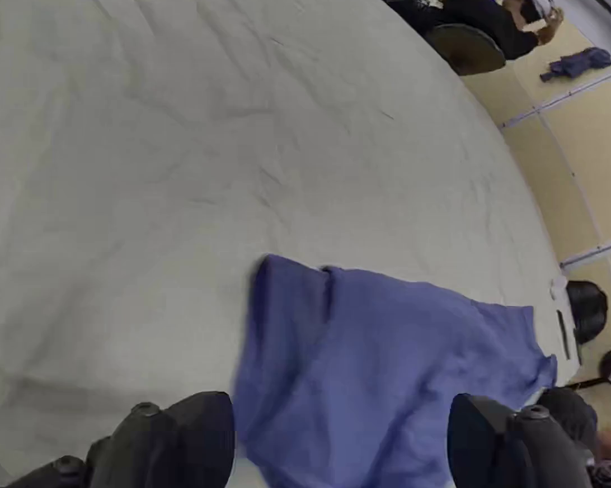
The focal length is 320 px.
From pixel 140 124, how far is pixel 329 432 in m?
0.21

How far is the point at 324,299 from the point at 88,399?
0.14 metres

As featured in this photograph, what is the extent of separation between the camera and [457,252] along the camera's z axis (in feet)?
1.25

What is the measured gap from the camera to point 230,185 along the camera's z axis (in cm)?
20.2

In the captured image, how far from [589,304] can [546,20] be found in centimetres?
132.7

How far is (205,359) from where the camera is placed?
15.1 centimetres

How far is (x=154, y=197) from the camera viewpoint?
16.6 centimetres

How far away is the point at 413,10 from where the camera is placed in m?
1.24

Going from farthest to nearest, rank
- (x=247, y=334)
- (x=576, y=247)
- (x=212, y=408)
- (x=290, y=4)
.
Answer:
(x=576, y=247) > (x=290, y=4) > (x=247, y=334) > (x=212, y=408)

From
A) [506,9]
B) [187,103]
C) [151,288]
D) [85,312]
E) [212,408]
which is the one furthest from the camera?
[506,9]

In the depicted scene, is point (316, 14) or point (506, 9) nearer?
point (316, 14)

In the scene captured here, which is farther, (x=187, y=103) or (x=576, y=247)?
(x=576, y=247)

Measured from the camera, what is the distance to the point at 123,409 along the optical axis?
11.8cm

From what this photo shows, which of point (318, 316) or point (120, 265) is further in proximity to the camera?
point (318, 316)

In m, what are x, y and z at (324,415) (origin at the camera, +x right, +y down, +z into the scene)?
(0.008, 0.088, 0.147)

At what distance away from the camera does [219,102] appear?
22.1 centimetres

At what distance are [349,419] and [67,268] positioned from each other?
162 millimetres

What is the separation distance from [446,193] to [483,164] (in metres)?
0.35

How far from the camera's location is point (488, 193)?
0.60 metres

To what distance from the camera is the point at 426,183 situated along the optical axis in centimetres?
39.6

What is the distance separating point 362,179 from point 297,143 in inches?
3.05

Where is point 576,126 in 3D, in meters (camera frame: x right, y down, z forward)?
(1.564, -0.726, 1.325)

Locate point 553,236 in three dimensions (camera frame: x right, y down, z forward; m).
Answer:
(1.323, -0.050, 1.359)
